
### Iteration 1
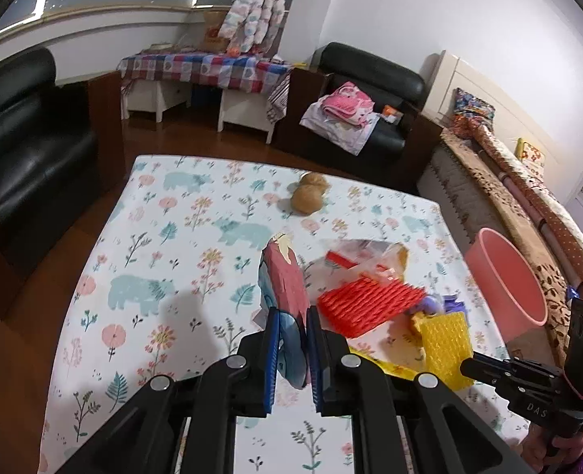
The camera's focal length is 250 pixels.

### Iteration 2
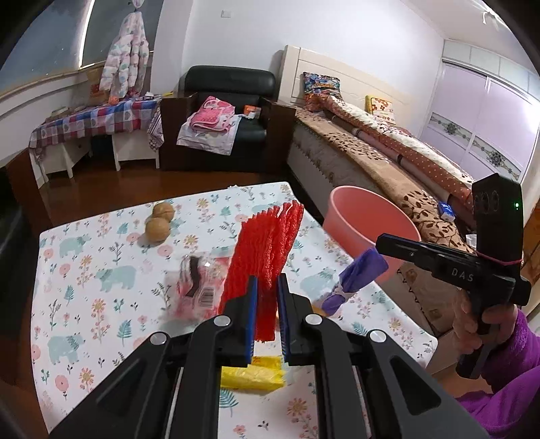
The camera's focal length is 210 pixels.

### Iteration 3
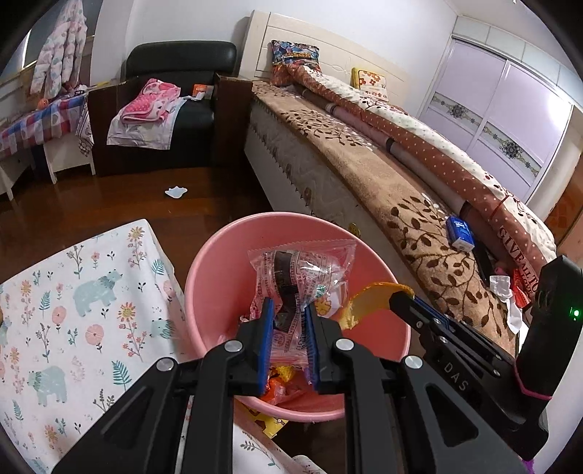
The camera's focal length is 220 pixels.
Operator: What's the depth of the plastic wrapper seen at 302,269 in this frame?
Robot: 12.8 cm
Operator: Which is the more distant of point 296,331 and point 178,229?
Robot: point 178,229
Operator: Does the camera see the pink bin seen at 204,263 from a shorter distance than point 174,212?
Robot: yes
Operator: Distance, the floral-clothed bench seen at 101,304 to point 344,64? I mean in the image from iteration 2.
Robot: 237.0 cm
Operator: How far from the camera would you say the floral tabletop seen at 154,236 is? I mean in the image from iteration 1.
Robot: 23.2 cm
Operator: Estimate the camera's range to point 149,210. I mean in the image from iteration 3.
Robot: 88.6 cm
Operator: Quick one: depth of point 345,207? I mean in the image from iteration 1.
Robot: 34.8 cm
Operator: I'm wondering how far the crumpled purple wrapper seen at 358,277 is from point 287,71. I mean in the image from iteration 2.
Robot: 196.8 cm
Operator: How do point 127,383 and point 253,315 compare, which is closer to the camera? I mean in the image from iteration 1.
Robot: point 127,383
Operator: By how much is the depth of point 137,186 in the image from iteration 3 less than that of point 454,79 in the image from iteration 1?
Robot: 35.0 cm
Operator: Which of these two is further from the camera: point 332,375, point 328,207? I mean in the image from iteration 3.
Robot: point 328,207
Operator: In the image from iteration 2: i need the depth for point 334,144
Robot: 92.1 cm
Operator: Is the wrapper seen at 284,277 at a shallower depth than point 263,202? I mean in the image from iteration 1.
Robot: yes
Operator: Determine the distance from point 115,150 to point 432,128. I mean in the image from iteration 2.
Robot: 375.2 cm
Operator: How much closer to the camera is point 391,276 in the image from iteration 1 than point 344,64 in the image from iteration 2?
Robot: 124.9 cm
